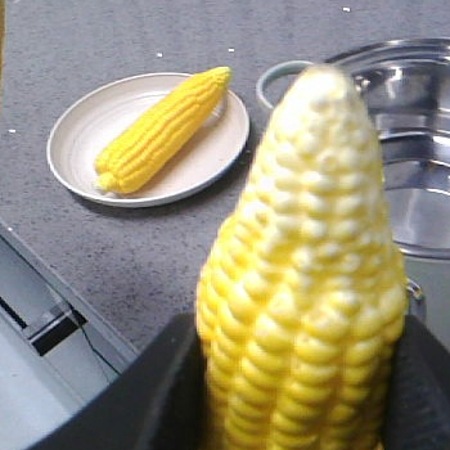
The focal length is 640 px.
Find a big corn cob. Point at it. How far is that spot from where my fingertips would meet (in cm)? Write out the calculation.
Where the fingertips would meet: pixel (296, 360), depth ≈ 12.0 cm
Big corn cob: pixel (136, 154), depth ≈ 58.9 cm
Forward = object depth − fingertip depth = 58.9 − 12.0 = 46.9 cm
Right of the fingertips ≈ -14.6 cm
Down from the fingertips ≈ -7.3 cm
Total distance = √(forward² + right² + down²) = √(46.9² + (-14.6)² + (-7.3)²) = 49.7 cm
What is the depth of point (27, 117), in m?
0.71
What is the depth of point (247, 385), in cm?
10.0
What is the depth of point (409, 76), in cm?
53.8
